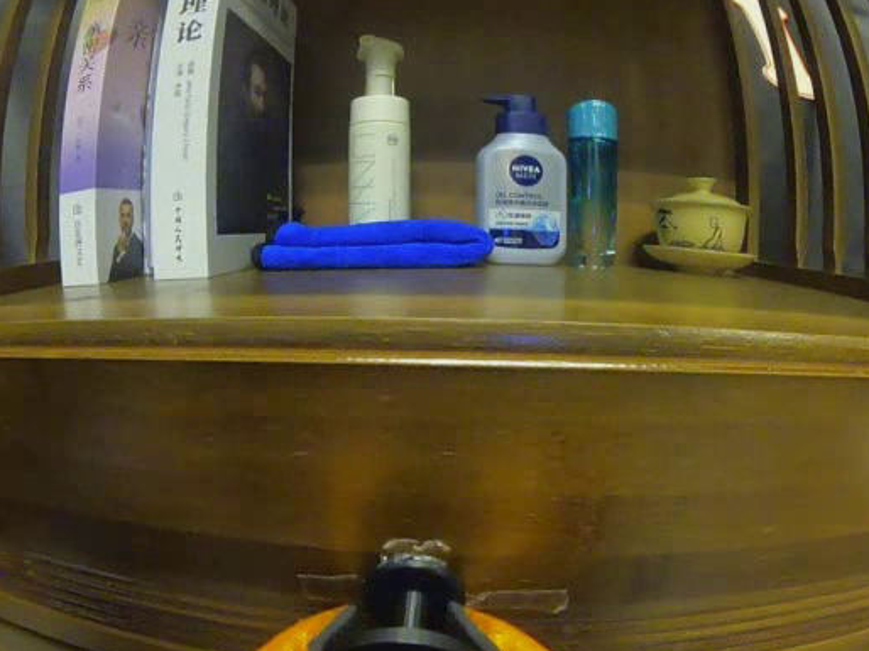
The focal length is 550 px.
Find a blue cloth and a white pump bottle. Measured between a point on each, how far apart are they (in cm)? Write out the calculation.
Blue cloth: pixel (413, 242), depth ≈ 33.5 cm
White pump bottle: pixel (376, 110), depth ≈ 36.0 cm
Offset in the image plane ≈ 13.6 cm
Depth offset = 36.0 - 33.5 = 2.5 cm
Straight-line distance = sqrt(offset in the image plane^2 + depth offset^2) = sqrt(13.6^2 + 2.5^2) = 13.8 cm
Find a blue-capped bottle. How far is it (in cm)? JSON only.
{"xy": [518, 161], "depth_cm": 36.5}
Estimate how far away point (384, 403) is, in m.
0.133
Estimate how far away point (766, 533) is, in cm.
13.4
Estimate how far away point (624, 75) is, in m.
0.447
